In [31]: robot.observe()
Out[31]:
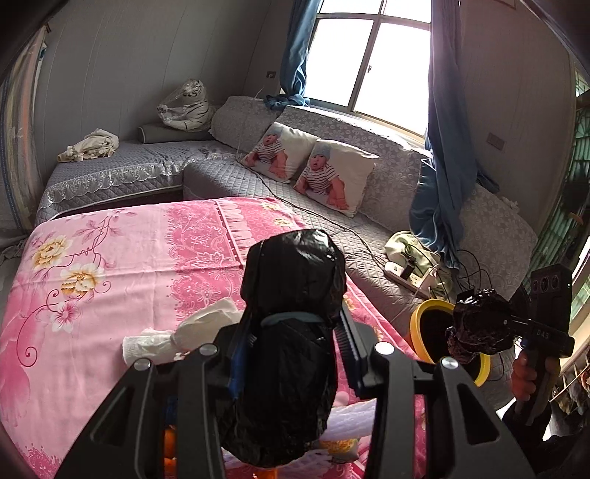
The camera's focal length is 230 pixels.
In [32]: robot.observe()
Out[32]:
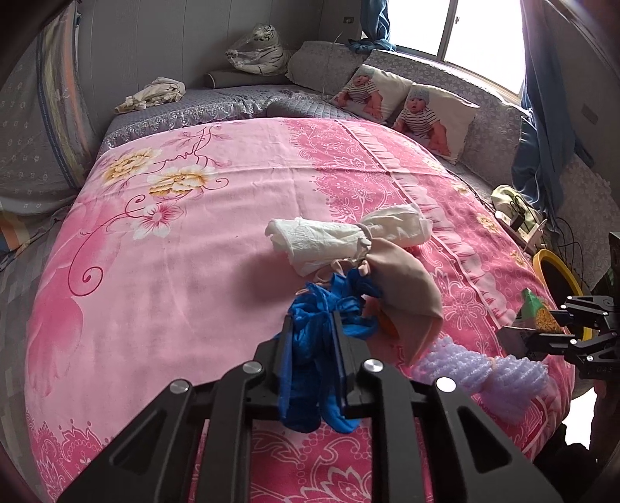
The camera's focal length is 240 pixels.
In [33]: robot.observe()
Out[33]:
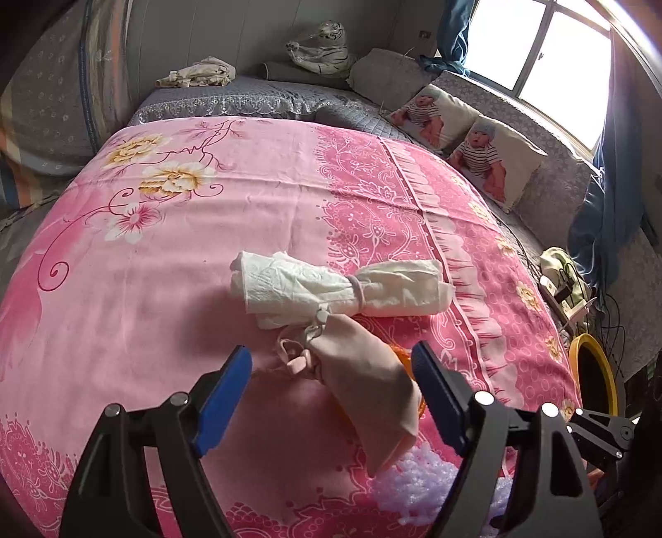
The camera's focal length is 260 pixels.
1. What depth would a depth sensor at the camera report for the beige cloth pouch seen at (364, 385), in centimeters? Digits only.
11.1
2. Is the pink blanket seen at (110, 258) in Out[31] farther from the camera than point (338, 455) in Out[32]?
Yes.
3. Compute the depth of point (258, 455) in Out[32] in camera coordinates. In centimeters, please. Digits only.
10.9
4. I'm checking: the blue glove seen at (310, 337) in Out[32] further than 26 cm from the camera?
No.
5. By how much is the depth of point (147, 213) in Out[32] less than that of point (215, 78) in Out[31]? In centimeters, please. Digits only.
153.7
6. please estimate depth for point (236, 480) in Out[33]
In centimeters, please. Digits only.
10.3
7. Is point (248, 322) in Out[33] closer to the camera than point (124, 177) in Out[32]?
Yes.
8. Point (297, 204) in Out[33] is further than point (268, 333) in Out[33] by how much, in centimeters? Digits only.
8.7
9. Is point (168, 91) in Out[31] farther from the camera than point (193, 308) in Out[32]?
Yes.
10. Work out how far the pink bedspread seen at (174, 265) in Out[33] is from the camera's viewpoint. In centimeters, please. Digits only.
17.7
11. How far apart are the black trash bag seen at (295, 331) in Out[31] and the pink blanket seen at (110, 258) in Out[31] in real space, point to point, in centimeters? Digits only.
40.9
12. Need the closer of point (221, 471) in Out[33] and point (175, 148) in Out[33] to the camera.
point (221, 471) in Out[33]
